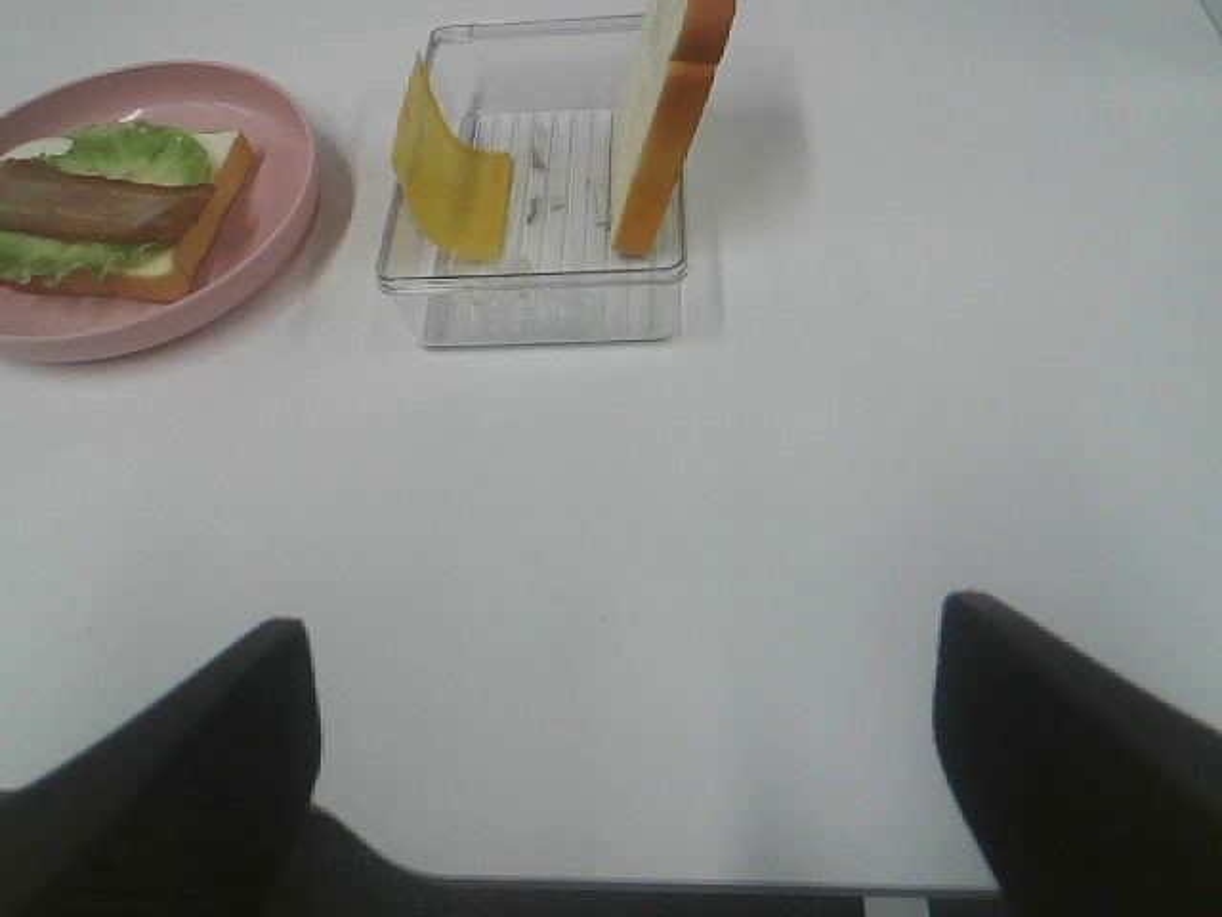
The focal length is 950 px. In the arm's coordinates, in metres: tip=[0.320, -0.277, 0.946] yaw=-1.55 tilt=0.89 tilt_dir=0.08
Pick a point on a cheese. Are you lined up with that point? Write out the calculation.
Cheese: pixel (453, 165)
Where the gripper would land if lowered vertically: (648, 861)
Error right in the picture ≈ -0.092 m
Error up in the picture ≈ 0.331 m
Picture right, in the arm's axes = (cos(yaw), sin(yaw)) = (cos(-1.55), sin(-1.55)) = (0.021, -1.000)
Picture up, in the arm's axes = (-sin(yaw), cos(yaw)) = (1.000, 0.021)
Move = error right × picture right + error up × picture up = -0.092 × (0.021, -1.000) + 0.331 × (1.000, 0.021) = (0.329, 0.099) m
Goal = tip + move = (0.320, -0.277) + (0.329, 0.099) = (0.649, -0.178) m
Length of the move = √(0.329² + 0.099²) = 0.344 m
Lined up (within 0.02 m)? 0.344 ≥ 0.02, so no
